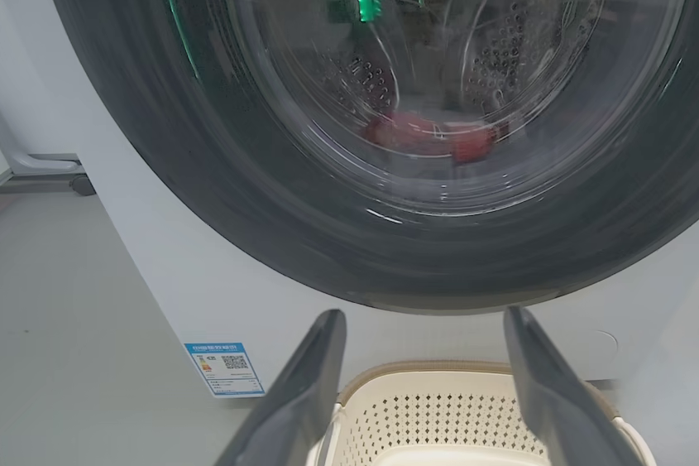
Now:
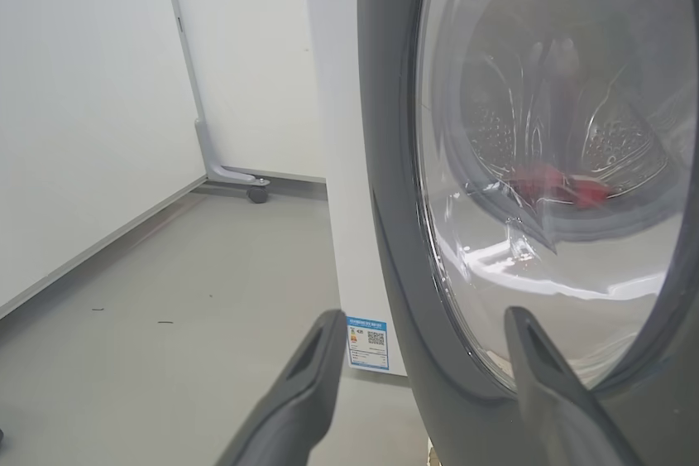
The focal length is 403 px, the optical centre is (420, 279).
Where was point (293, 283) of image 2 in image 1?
[139, 295]
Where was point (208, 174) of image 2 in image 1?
[13, 167]
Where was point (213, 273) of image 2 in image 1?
[28, 301]
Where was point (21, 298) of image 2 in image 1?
out of view
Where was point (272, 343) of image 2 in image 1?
[114, 383]
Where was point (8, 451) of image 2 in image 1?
out of view
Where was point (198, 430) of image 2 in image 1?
out of view
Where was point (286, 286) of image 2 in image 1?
[130, 302]
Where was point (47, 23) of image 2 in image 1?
out of view
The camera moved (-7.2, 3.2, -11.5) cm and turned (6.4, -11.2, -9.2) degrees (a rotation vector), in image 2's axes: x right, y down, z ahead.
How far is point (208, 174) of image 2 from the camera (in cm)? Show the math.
In image 1: (13, 167)
Lens distortion: too large to triangulate
Depth ≈ 121.6 cm
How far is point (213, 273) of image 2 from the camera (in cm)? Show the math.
In image 1: (28, 301)
Lens distortion: too large to triangulate
Depth ≈ 89.7 cm
